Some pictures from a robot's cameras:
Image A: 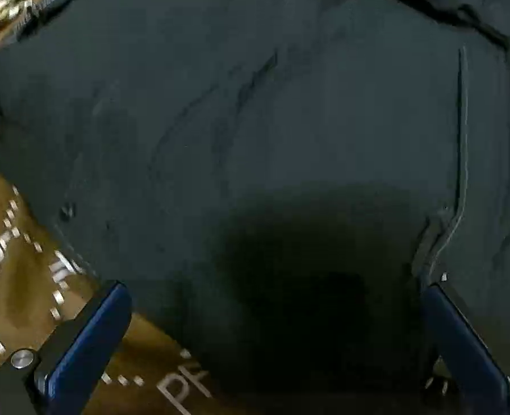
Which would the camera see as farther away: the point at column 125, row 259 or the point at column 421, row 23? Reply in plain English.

For the point at column 125, row 259 versus the point at column 421, row 23, the deeper object is the point at column 421, row 23.

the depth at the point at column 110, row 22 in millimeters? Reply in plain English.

Measured from the camera, the point at column 110, row 22 is 216 mm away.

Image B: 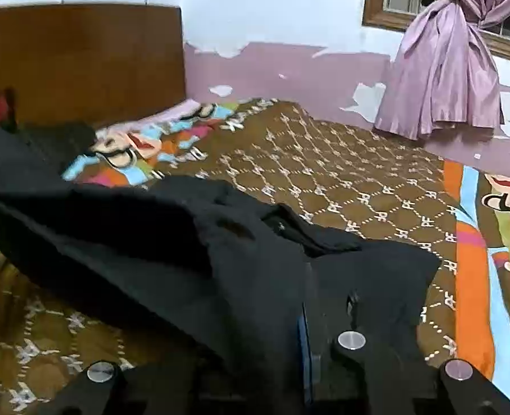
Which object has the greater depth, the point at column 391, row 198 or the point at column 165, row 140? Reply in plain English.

For the point at column 391, row 198 versus the point at column 165, row 140, the deeper object is the point at column 165, row 140.

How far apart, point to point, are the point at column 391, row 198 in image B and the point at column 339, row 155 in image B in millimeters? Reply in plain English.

The direct distance between the point at column 391, row 198 in image B and the point at column 339, row 155 in image B works out to 372 mm.

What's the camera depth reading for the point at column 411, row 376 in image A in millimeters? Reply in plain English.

Measured from the camera, the point at column 411, row 376 in image A is 129 mm away.

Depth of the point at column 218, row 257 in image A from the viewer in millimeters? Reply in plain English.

The estimated depth of the point at column 218, row 257 in image A from the camera is 162 mm.

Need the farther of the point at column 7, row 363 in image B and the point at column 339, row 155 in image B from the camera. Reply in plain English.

Of the point at column 7, row 363 in image B and the point at column 339, row 155 in image B, the more remote from the camera is the point at column 339, row 155 in image B.

